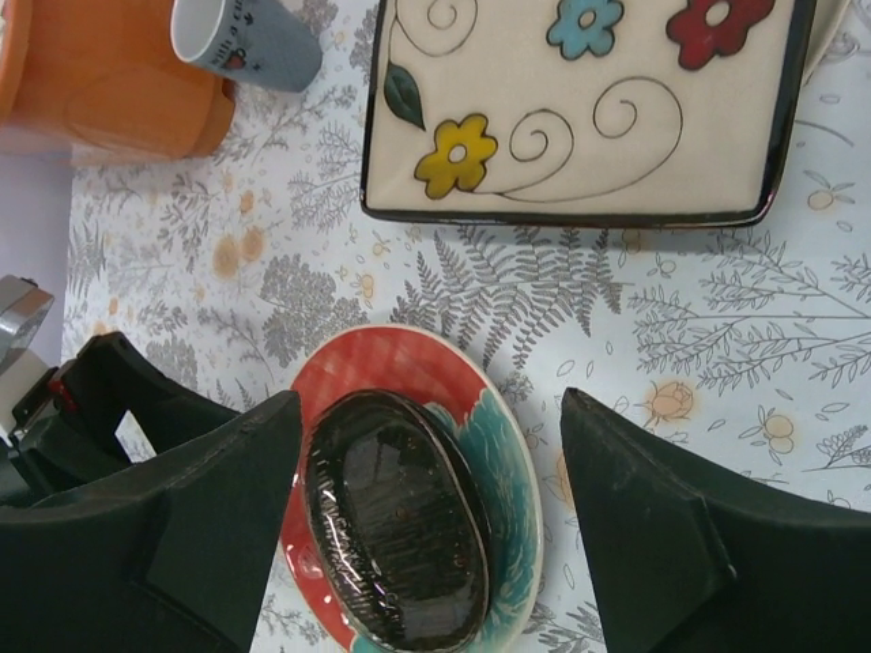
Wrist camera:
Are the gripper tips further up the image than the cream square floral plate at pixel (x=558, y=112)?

no

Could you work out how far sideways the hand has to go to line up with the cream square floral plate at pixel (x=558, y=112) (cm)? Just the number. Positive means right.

5.8

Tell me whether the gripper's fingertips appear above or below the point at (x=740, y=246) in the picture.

below

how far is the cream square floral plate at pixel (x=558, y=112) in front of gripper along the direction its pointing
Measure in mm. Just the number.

159

